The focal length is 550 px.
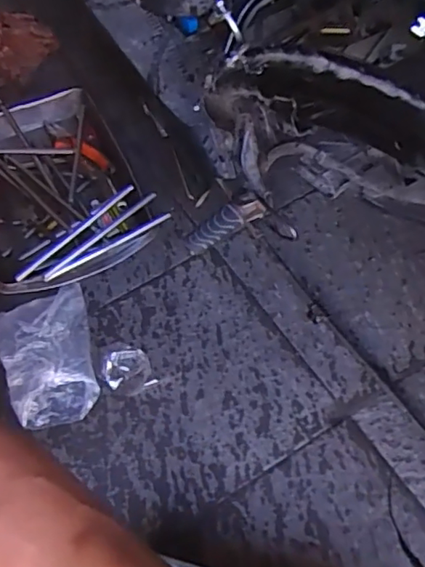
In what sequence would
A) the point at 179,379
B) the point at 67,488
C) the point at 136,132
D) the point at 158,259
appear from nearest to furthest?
the point at 67,488 < the point at 179,379 < the point at 158,259 < the point at 136,132

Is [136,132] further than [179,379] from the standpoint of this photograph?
Yes

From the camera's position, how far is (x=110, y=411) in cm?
68.9

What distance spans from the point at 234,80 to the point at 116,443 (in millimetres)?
460

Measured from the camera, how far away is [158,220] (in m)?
0.765

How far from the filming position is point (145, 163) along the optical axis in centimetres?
89.6

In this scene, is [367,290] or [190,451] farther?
[367,290]

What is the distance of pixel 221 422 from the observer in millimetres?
687

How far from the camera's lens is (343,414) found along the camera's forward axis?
2.286 feet

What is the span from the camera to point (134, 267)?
792 millimetres

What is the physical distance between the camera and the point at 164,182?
860 millimetres

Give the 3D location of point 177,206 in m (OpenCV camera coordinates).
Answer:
(-0.054, -0.119, 0.842)

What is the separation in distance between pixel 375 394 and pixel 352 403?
32 millimetres

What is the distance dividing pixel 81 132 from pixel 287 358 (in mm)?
492

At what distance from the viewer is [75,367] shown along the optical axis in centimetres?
68.7

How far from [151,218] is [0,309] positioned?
0.243 m

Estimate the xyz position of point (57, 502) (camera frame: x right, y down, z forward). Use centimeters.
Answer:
(-9.5, 13.3, 33.2)

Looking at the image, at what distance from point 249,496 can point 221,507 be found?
0.035 meters

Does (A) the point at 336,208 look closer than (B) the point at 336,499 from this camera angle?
No

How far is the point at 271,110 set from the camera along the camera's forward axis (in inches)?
23.64

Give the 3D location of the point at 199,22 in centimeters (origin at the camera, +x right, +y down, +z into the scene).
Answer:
(-2.0, -39.7, 83.2)

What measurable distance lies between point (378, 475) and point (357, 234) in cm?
33.5

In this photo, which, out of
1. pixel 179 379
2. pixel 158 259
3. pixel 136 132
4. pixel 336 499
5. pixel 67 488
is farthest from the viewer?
pixel 136 132
